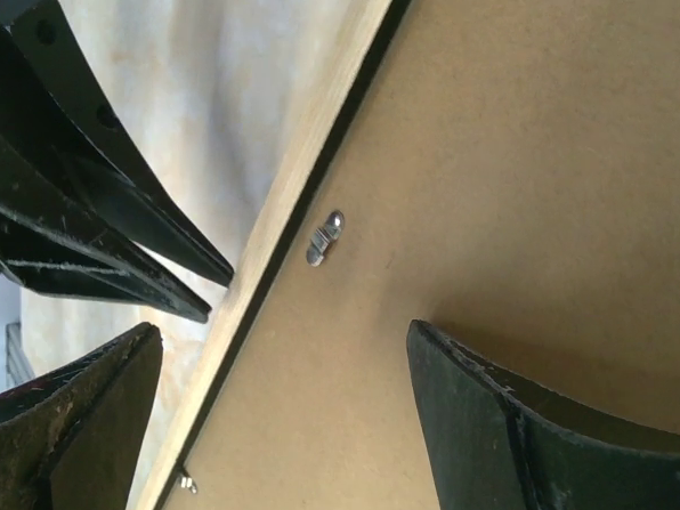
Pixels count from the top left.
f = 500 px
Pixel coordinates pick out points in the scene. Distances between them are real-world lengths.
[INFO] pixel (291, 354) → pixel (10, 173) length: 0.119 m
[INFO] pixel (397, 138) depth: 0.152 m
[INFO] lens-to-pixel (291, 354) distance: 0.199 m
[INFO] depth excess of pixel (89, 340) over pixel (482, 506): 0.307 m
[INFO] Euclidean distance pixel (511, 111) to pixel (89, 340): 0.391 m
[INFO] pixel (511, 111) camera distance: 0.128 m
